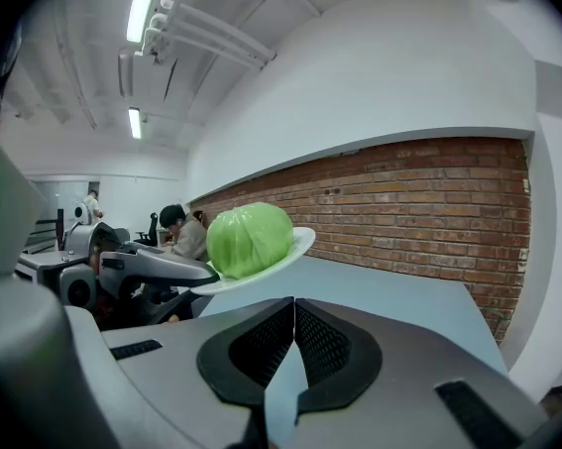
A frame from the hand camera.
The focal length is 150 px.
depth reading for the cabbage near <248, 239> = 109 mm
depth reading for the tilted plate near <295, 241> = 139 mm
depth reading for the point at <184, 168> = 3655 mm
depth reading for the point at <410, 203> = 558 mm
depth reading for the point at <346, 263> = 808 mm
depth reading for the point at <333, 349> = 61 mm
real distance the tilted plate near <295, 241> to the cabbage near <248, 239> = 49 mm
